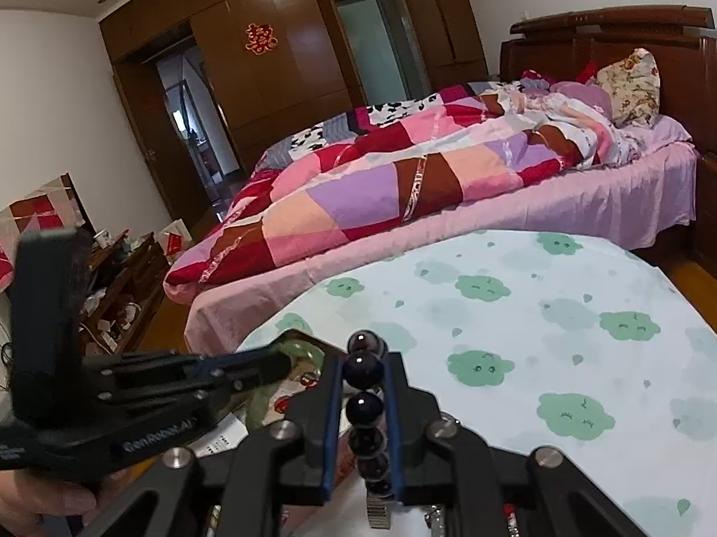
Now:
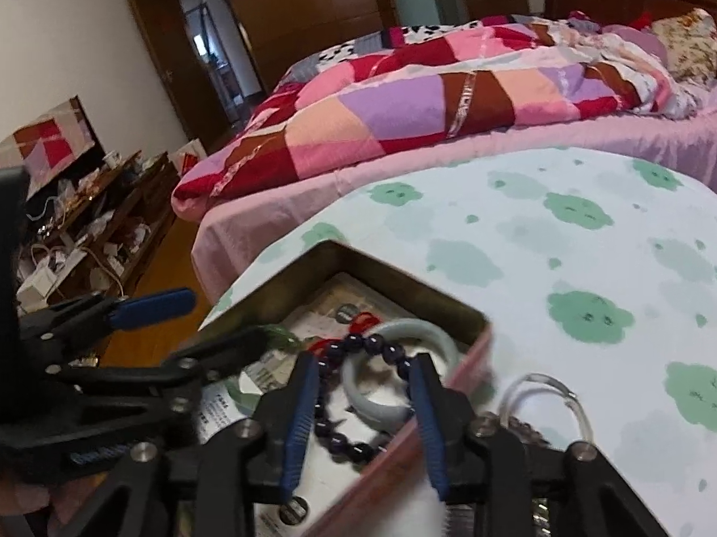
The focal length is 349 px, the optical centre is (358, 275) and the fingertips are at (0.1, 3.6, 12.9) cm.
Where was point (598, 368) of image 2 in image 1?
[482, 403]
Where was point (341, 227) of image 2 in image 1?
[304, 316]
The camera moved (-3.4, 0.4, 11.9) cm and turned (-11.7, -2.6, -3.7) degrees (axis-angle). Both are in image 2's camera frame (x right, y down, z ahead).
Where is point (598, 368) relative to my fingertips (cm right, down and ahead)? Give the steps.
Same point in image 1: (482, 403)
Lens distortion: too large to triangulate
Estimated depth ≈ 17.4 cm
Right of the camera ≈ 15.1 cm
Down from the camera ≈ 5.9 cm
From the fingertips = (right, down, depth) - fingertips = (15.1, 5.9, 17.4) - (0.1, 3.6, 12.9) = (15.0, 2.3, 4.5) cm
Between the fingers? no
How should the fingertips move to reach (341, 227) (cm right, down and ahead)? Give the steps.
Same point in image 1: (304, 316)
Lens distortion: small
Corrected for the turn = (304, 316) rotated by (11.7, 2.6, 3.7) degrees = (320, 241)
Shift in x = 320 - 341 = -21 px
Pixels from centre = 320 - 358 = -38 px
Depth = (focal length · move right - pixels from centre · move ahead) / shift = (349 · (-3.4) - (-38) · 11.9) / (-21) = (-1186.6 - (-452.2)) / (-21) = -734.4 / (-21) = 35.0 cm
Right of the camera = (x - centre x) · depth / focal length = (341 - 358) · 35.0 / 349 = -1.7 cm
Down from the camera = (y - centre y) · depth / focal length = (227 - 275) · 35.0 / 349 = -4.8 cm
From the fingertips = (right, down, depth) - fingertips = (-1.7, -4.8, 35.0) - (0.1, 3.6, 12.9) = (-1.8, -8.4, 22.1) cm
Between the fingers? no
